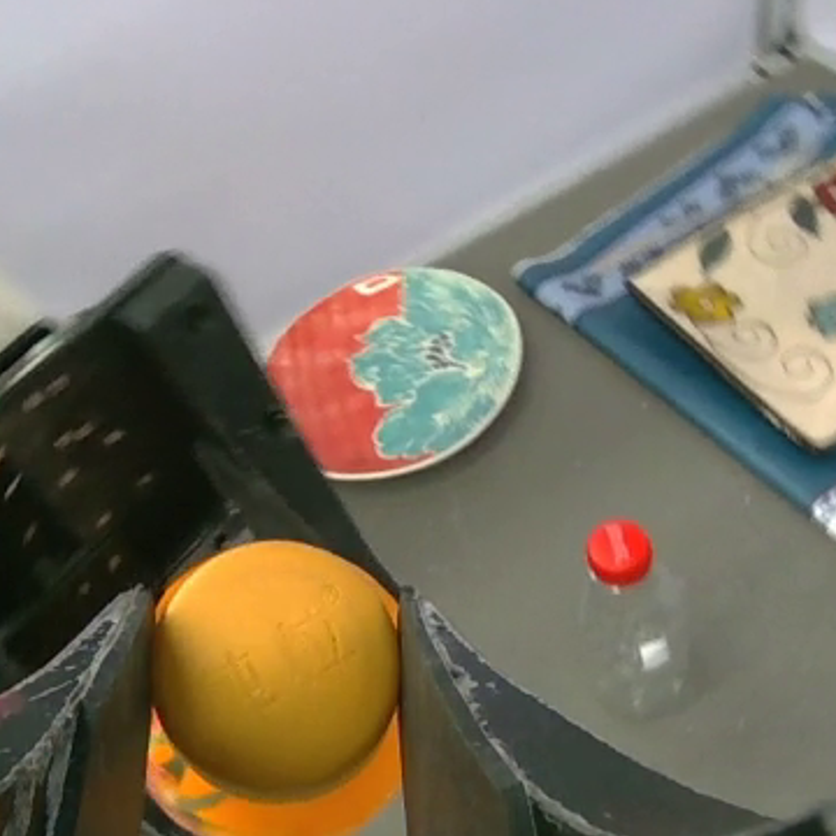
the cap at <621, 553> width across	30 mm.
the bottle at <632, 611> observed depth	452 mm.
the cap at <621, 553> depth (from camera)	426 mm.
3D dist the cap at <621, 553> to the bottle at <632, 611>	43 mm.
